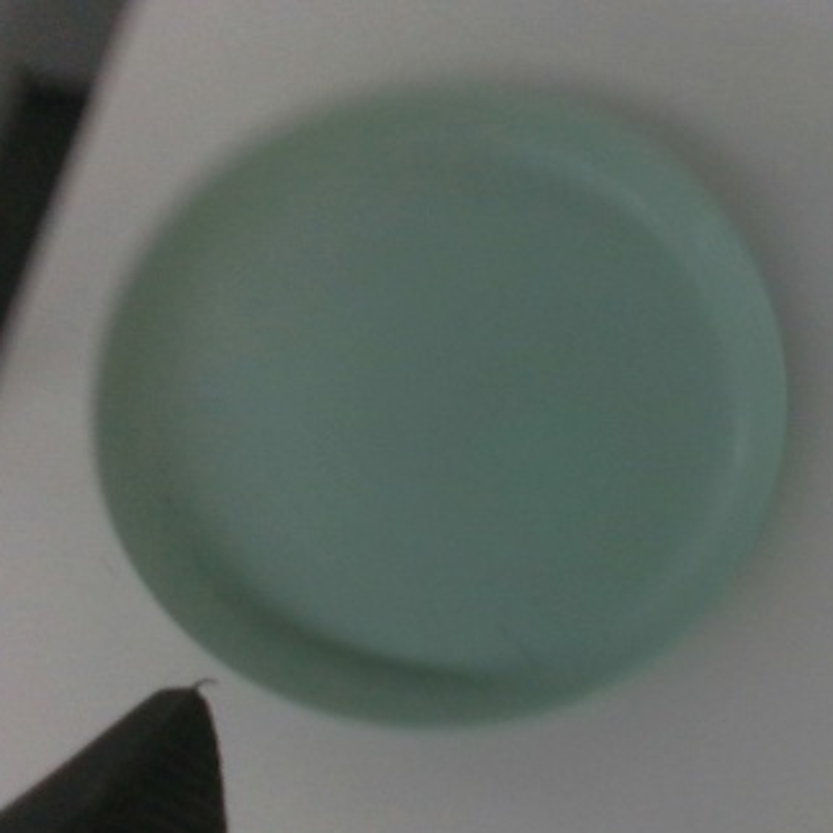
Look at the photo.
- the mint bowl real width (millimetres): 193
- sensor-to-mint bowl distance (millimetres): 330
